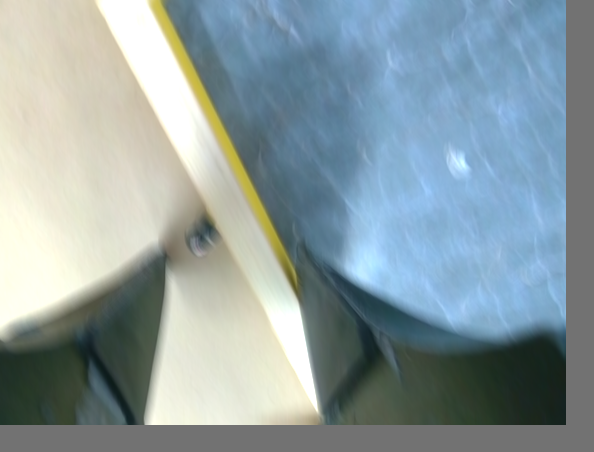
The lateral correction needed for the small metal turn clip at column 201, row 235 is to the left.
